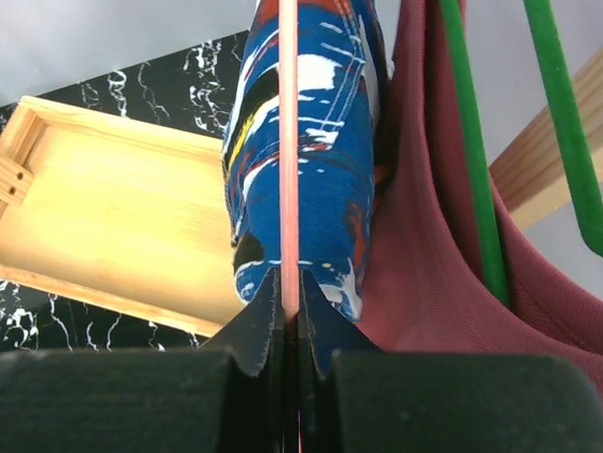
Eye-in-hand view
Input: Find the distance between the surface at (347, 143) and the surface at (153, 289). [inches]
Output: Approximately 15.7 in
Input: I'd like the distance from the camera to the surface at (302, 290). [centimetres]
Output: Approximately 11.7 cm
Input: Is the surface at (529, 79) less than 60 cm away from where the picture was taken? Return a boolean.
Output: True
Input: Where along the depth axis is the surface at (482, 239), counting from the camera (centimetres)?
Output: Approximately 16.1 cm
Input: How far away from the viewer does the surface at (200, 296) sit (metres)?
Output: Approximately 0.523 m
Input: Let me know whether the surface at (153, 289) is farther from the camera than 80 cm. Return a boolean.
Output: False
